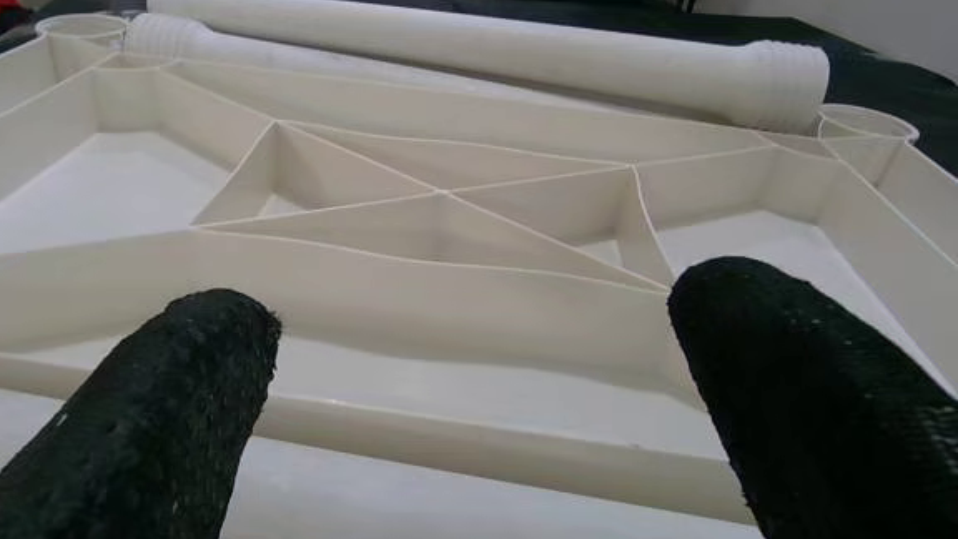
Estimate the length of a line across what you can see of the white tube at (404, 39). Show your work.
Actual span ≈ 42.0 cm
Endpoints: (148, 8), (823, 92)
Apparent span = √((823 − 148)² + (92 − 8)²) = 680 px
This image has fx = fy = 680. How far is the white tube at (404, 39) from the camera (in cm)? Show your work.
Distance from the camera = focal length × actual span / apparent span = 680 × 42.0 / 680 = 42.0 cm
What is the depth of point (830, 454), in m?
0.067
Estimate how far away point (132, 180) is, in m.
0.322
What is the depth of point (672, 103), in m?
0.395
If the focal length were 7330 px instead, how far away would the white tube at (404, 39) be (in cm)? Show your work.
Distance from the camera = focal length × actual span / apparent span = 7330 × 42.0 / 680 = 452.7 cm
